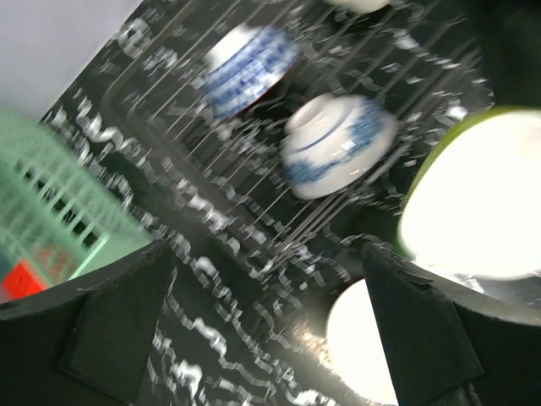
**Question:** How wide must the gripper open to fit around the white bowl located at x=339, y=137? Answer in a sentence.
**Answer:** To fit around the white bowl located at x=339, y=137, the fingers should spread 0.107 m.

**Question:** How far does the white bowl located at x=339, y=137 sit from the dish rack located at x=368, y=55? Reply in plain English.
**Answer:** Straight-line distance, the dish rack located at x=368, y=55 to the white bowl located at x=339, y=137: 0.189 m.

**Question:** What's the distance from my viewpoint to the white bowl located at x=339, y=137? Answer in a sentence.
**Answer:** Relative to the camera, the white bowl located at x=339, y=137 sits at a depth of 0.283 m.

